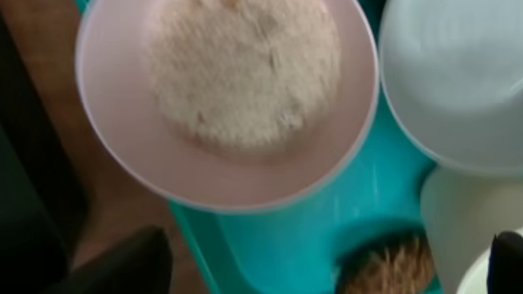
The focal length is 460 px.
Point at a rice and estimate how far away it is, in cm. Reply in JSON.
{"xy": [243, 38], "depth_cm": 21.3}
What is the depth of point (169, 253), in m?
0.098
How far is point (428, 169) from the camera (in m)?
0.260
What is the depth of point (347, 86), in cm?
21.4
